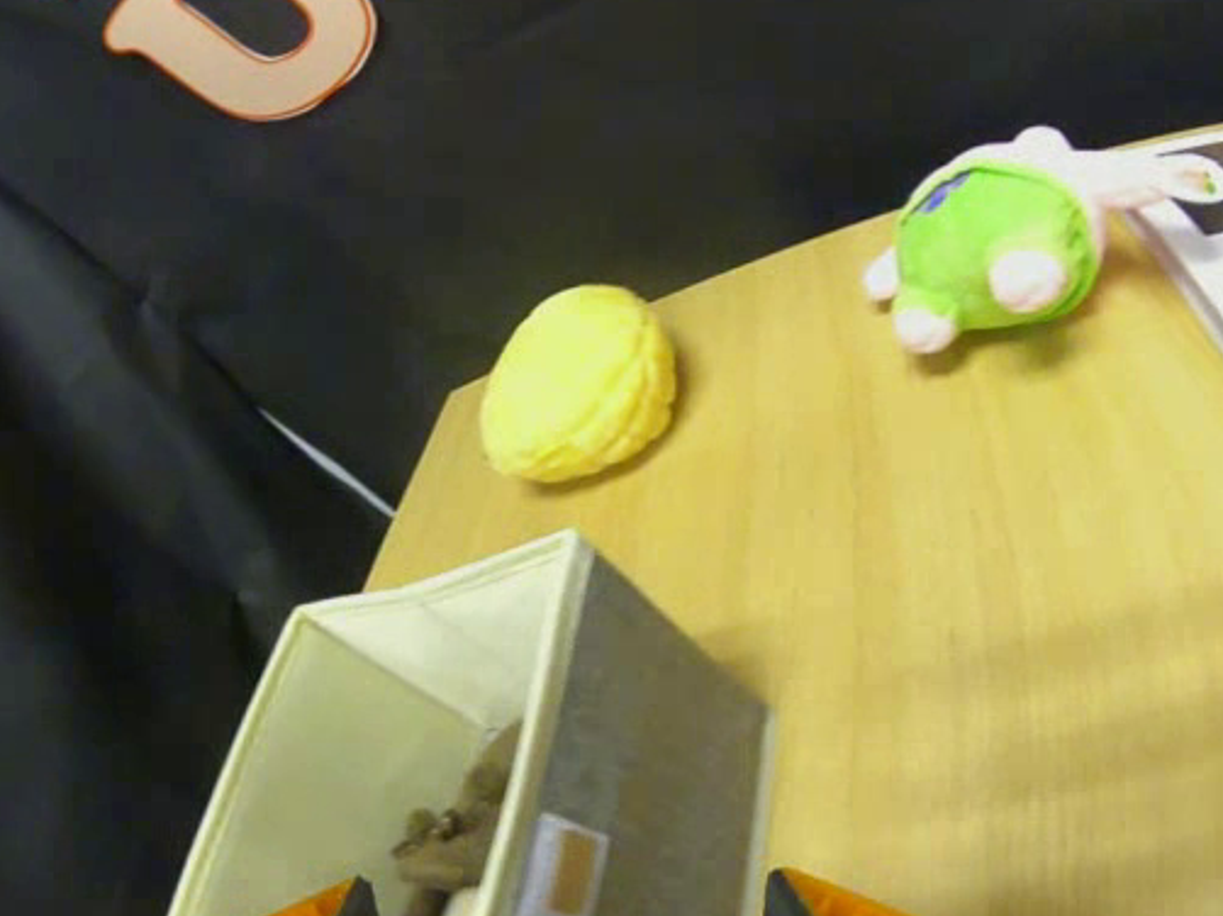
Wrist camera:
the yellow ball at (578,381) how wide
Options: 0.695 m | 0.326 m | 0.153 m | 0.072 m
0.153 m
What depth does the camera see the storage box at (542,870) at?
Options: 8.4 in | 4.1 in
8.4 in
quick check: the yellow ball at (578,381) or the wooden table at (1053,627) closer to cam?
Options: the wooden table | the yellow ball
the wooden table
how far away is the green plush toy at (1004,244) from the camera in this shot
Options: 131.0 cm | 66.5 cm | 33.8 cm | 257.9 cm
33.8 cm
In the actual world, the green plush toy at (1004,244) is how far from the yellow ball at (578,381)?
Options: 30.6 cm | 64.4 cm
30.6 cm
